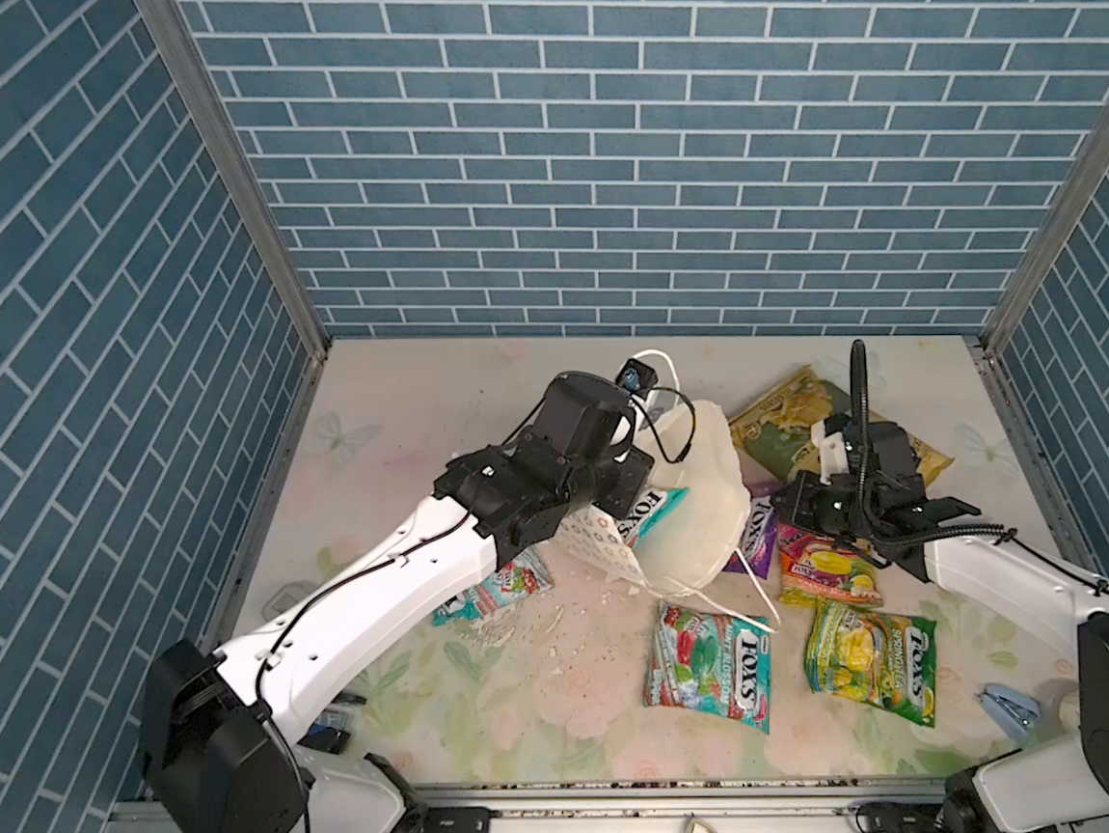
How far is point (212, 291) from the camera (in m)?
0.96
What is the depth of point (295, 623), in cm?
44.6
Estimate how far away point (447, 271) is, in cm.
116.6
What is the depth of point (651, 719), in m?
0.84
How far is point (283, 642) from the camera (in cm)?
43.6
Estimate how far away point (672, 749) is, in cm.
81.8
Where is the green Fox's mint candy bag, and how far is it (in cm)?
(527, 576), 92.7 cm
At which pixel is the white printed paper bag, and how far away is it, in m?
(694, 552), 0.881 m
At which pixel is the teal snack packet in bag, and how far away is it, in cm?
(713, 662), 84.5 cm
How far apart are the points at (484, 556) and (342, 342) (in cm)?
86.3
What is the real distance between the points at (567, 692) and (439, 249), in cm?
69.1
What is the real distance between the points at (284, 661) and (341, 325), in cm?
92.7
